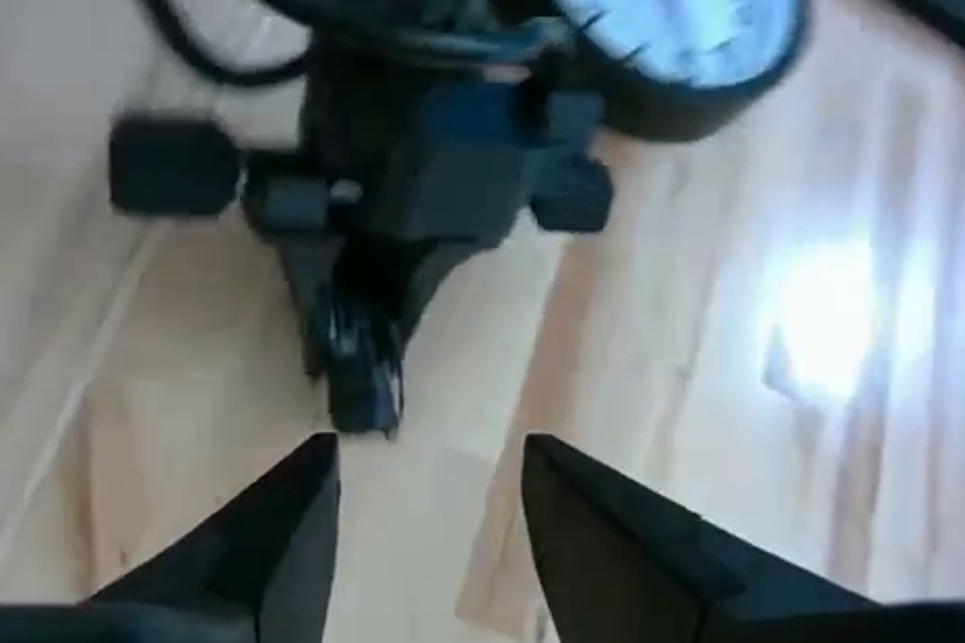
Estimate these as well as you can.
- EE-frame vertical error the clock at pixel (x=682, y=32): up 9 centimetres
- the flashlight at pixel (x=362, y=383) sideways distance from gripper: left 2 centimetres
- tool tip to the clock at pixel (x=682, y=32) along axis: 30 centimetres
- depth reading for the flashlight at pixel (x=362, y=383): 26 centimetres
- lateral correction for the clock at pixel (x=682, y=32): right
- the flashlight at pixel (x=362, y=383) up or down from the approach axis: down
